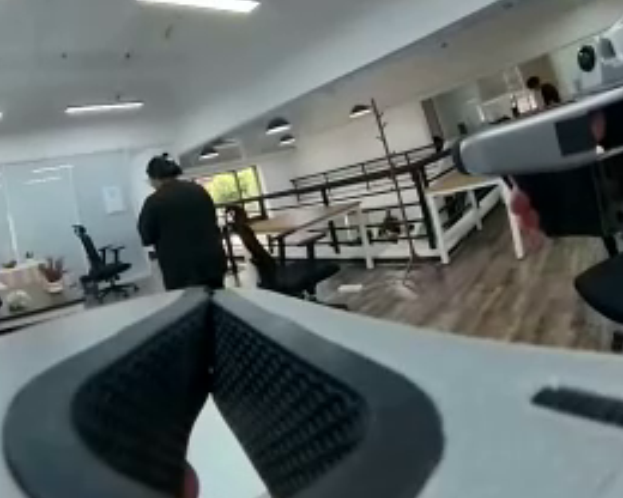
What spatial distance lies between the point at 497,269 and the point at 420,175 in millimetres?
1189

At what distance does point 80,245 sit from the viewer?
5.040 m

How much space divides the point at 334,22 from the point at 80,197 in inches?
179.55

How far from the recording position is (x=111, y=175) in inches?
206.44

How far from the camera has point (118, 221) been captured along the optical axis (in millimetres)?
5389

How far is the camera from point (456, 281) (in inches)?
129.25

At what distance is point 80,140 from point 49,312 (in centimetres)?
412.5

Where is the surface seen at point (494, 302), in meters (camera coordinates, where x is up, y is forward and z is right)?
(-0.425, 2.683, 1.291)

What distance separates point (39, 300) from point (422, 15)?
153.66 inches

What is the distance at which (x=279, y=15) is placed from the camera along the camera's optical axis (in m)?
3.840

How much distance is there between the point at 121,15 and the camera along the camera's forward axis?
10.692 feet

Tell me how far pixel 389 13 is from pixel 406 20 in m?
0.201

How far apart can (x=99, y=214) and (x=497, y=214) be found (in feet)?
19.035

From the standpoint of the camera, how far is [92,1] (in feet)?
9.060

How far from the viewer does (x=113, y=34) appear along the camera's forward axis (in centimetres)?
367.1

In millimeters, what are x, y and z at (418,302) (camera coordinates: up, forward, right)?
(-442, 3076, 842)

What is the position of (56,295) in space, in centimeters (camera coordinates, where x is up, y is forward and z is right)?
(-42.7, 215.0, -166.3)

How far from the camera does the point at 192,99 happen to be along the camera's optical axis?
17.286 feet
